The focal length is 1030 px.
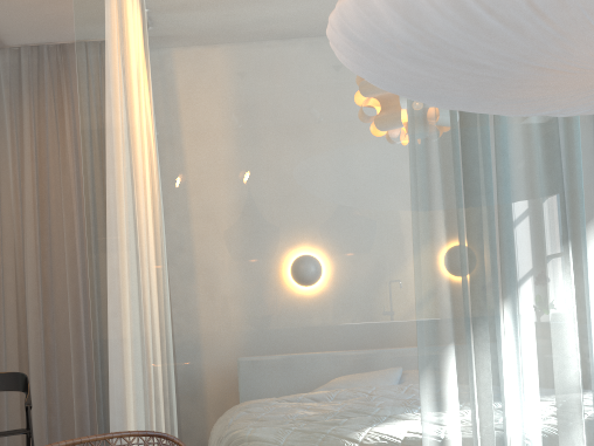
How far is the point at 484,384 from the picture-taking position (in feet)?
11.2

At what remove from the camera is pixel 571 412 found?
3.41m

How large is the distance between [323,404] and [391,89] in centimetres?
128

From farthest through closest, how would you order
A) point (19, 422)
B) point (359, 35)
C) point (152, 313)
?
1. point (19, 422)
2. point (152, 313)
3. point (359, 35)

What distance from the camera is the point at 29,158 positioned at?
635cm

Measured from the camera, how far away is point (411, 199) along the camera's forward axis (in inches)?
136

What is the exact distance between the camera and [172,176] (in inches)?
135

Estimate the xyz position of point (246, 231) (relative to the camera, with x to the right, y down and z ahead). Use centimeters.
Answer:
(-17, 3, 343)

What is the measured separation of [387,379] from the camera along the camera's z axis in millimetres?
3398

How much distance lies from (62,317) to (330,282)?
3328 mm

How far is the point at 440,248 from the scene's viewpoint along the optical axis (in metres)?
3.44

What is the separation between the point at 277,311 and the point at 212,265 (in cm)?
27

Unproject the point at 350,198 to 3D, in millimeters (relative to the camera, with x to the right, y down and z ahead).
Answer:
(173, -79, 3448)

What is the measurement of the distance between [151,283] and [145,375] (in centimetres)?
30

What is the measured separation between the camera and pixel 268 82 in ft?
11.4

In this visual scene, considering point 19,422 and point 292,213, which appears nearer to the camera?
point 292,213

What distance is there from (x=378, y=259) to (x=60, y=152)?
347 cm

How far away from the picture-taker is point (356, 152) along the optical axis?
11.4ft

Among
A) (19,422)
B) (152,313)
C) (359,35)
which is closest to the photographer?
(359,35)

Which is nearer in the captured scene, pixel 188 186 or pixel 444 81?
pixel 444 81

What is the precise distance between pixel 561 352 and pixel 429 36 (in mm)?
1685

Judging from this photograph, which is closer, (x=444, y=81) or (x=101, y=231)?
(x=444, y=81)

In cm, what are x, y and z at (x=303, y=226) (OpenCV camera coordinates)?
(2, 1, 343)
